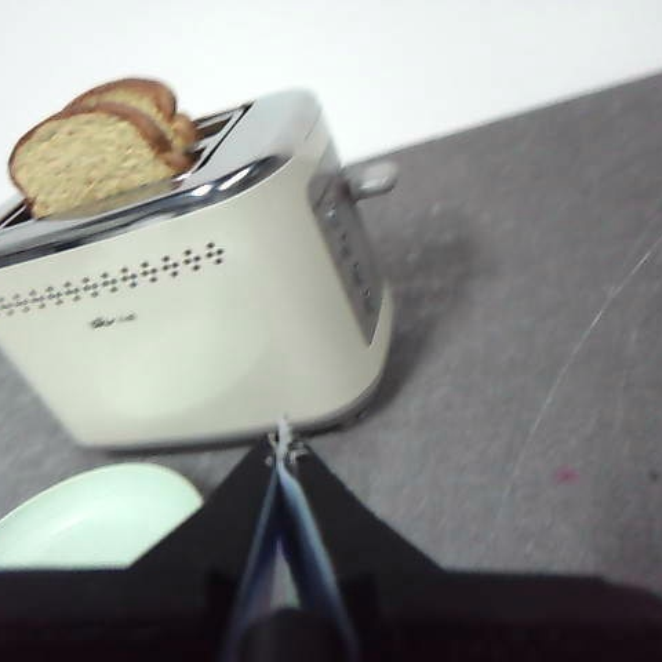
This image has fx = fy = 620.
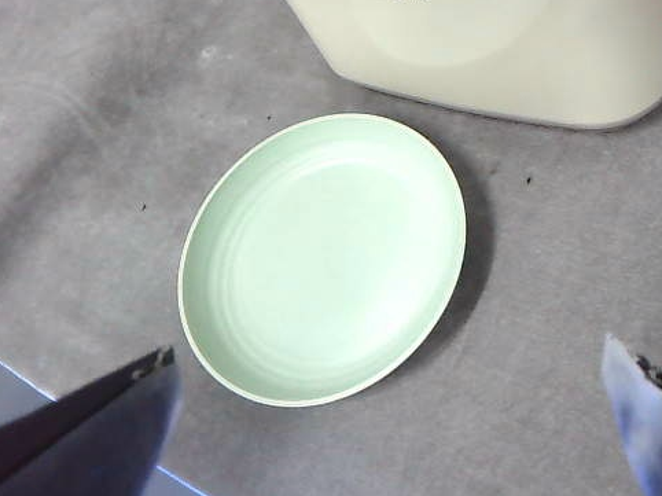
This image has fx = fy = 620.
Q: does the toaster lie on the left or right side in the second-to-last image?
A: left
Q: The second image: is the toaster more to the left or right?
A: right
